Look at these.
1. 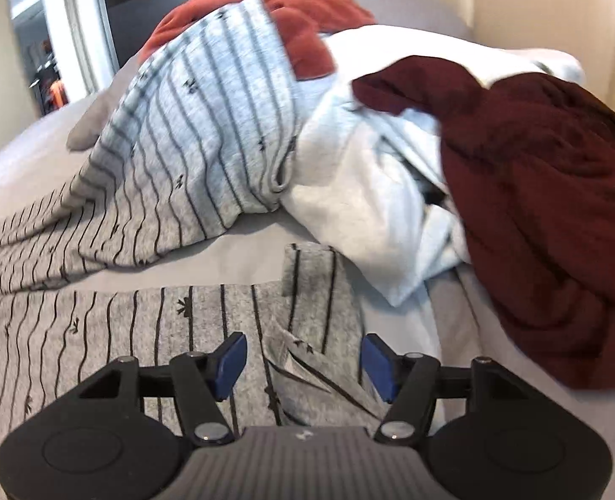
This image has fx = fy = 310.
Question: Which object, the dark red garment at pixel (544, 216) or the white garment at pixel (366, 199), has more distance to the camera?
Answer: the white garment

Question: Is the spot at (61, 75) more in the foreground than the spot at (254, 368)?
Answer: no

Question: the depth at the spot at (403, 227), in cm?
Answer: 23.4 centimeters

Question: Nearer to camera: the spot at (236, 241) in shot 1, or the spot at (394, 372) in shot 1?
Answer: the spot at (394, 372) in shot 1

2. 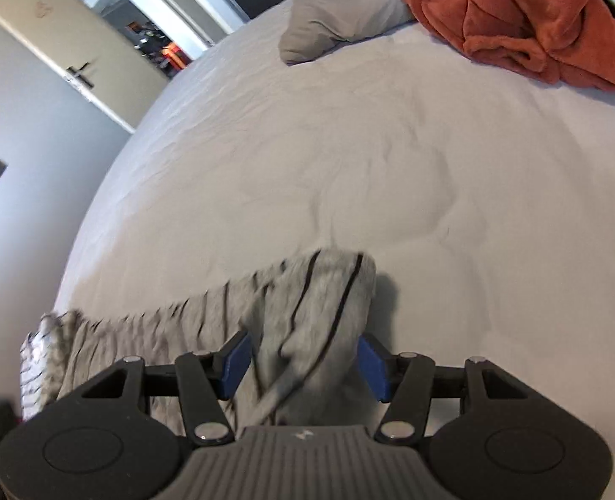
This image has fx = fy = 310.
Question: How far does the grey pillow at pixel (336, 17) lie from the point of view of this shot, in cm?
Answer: 45.5 centimeters

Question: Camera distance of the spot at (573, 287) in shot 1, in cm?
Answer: 13.7 centimeters

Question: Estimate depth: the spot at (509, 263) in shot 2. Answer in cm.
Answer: 18.5 centimeters

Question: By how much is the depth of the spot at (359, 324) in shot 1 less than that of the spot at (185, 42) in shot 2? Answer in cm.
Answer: 268.9 centimeters

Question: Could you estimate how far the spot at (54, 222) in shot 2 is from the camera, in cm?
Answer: 142.1 centimeters

